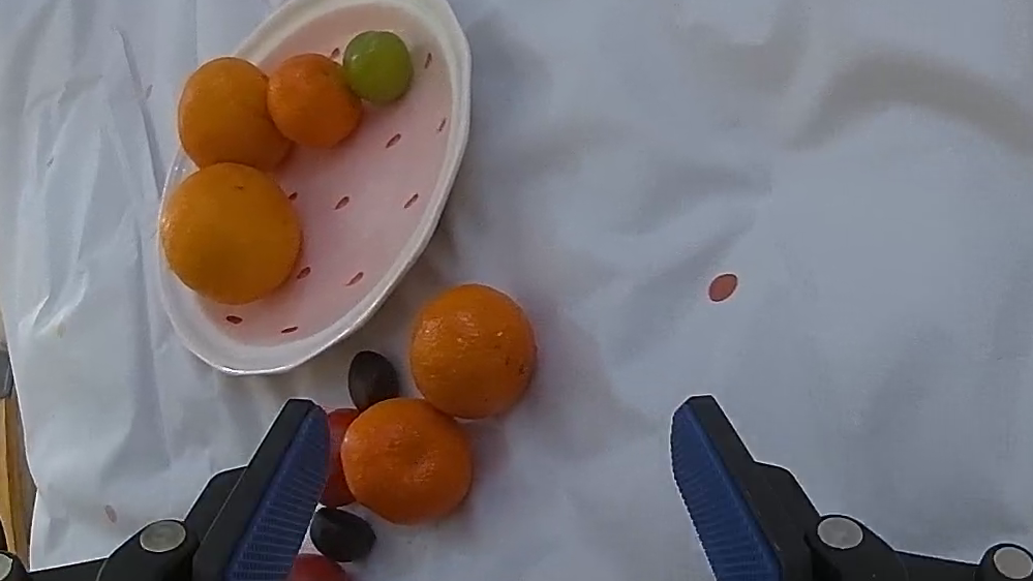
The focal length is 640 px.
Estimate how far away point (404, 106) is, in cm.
27.8
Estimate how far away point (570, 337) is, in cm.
20.4
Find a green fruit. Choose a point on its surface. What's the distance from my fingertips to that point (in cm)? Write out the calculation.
Where the fingertips would meet: pixel (505, 421), depth ≈ 12.9 cm
Green fruit: pixel (378, 60), depth ≈ 26.6 cm
Ahead = object depth − fingertip depth = 26.6 − 12.9 = 13.7 cm
Right of the fingertips ≈ -5.4 cm
Down from the fingertips ≈ -11.7 cm
Distance = √(ahead² + right² + down²) = √(13.7² + (-5.4)² + (-11.7)²) = 18.8 cm
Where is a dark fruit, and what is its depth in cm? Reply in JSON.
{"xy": [344, 536], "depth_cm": 21.1}
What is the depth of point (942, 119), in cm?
15.9
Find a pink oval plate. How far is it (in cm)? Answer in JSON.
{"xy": [367, 200], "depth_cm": 27.5}
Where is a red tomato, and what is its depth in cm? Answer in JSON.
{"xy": [315, 578], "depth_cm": 20.3}
